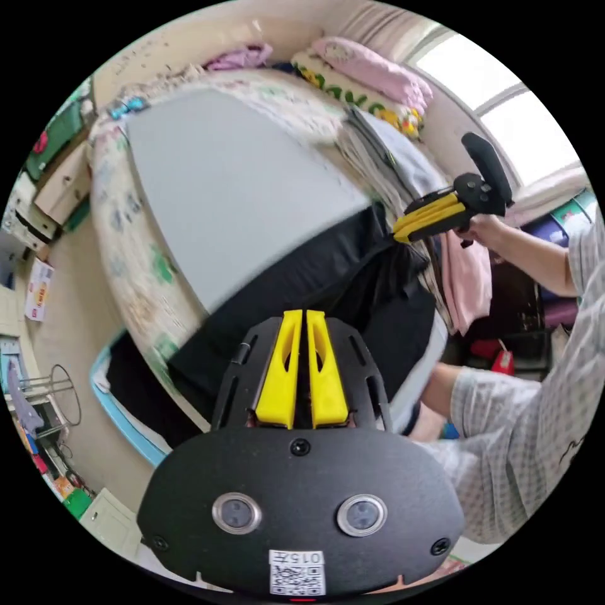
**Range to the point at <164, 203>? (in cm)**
The point at <164, 203> appears at a camera distance of 29.2 cm.

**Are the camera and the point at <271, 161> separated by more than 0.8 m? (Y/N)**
N

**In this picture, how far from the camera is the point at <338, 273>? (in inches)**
Seen from the camera, the point at <338, 273> lies at a depth of 15.1 in.

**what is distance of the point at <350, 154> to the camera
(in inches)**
The distance between the lens and the point at <350, 154> is 18.6 in.

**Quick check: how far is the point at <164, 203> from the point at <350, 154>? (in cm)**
The segment joining the point at <164, 203> and the point at <350, 154> has a length of 60.9 cm.

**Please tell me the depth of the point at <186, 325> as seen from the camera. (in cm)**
The distance from the camera to the point at <186, 325> is 30.0 cm.

